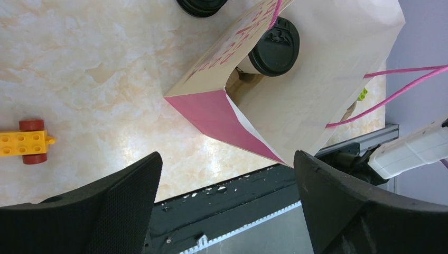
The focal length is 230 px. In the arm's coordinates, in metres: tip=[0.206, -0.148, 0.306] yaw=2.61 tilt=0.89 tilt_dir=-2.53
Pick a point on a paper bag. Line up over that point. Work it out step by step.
Paper bag: pixel (272, 124)
Spot straight below the gripper: (153, 124)
Offset right in the picture ≈ 0.128 m
Offset up in the picture ≈ 0.010 m
Picture right, in the arm's axes = (cos(yaw), sin(yaw)) = (cos(2.61), sin(2.61)) = (-0.862, 0.507)
Picture up, in the arm's axes = (-sin(yaw), cos(yaw)) = (-0.507, -0.862)
Move = offset right * picture right + offset up * picture up = 0.128 * (-0.862, 0.507) + 0.010 * (-0.507, -0.862) = (-0.115, 0.056) m
Goal = tip + move = (0.206, -0.148) + (-0.115, 0.056) = (0.091, -0.092) m
Length of the move = sqrt((-0.115)^2 + 0.056^2) = 0.128 m
Lined up before the move (within 0.02 m)? 0.128 >= 0.02, so no
